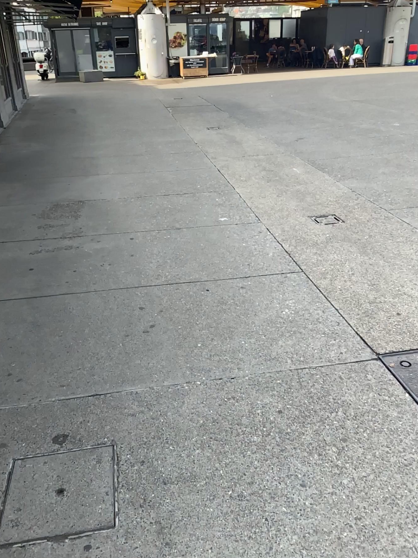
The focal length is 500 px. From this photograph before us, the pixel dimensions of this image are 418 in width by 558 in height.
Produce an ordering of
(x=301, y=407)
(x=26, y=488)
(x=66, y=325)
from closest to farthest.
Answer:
1. (x=26, y=488)
2. (x=301, y=407)
3. (x=66, y=325)

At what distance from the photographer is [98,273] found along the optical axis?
3.68 m

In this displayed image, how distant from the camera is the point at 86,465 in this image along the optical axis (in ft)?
6.53

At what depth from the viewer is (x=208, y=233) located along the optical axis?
4385 millimetres

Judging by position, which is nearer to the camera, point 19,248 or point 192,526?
point 192,526

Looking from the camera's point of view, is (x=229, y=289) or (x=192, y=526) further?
(x=229, y=289)

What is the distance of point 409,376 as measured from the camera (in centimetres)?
246

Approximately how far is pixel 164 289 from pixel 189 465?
5.23 feet

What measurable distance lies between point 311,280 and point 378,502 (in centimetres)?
189

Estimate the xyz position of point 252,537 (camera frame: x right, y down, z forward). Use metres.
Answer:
(0.15, 0.87, 1.69)

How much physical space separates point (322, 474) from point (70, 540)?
3.11 ft

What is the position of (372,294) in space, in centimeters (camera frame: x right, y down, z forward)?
(108, 10, 330)

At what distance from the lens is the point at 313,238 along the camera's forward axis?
4255mm

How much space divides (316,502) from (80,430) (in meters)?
1.03

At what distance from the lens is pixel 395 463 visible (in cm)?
197

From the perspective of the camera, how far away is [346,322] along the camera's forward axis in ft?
9.75

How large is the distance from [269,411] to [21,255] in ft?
8.72

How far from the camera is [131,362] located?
264cm

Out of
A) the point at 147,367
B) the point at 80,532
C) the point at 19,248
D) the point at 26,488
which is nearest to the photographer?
the point at 80,532

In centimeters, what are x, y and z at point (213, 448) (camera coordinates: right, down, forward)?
(2, 70, 206)

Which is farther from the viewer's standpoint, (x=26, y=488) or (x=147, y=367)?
(x=147, y=367)

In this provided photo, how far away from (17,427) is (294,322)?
1.62 m

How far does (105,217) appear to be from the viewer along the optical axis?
4843 millimetres
